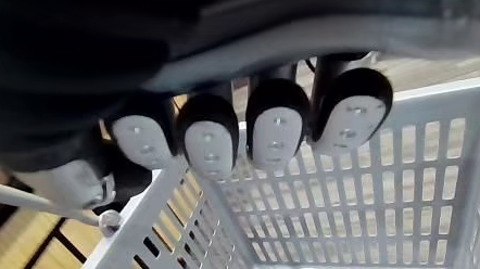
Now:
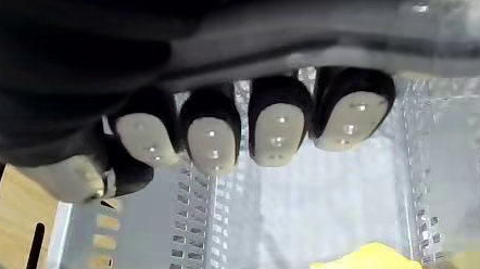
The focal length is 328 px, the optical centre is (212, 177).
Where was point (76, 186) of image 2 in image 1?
on the gripper
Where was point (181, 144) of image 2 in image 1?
on the gripper
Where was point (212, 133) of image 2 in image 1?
moved
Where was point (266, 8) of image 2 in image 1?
on the gripper
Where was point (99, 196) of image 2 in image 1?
on the gripper
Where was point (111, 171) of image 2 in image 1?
on the gripper
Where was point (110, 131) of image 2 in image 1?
on the gripper
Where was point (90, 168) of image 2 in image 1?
on the gripper
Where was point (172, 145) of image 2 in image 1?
on the gripper
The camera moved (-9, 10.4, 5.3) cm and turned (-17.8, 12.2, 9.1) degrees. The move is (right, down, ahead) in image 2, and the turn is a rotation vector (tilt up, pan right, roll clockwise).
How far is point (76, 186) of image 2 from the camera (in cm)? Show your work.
Match in image 1: it moves with the camera, so can't triangulate
Depth: about 9.2 cm
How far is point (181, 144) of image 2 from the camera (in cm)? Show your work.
Match in image 1: it moves with the camera, so can't triangulate
Depth: about 9.3 cm
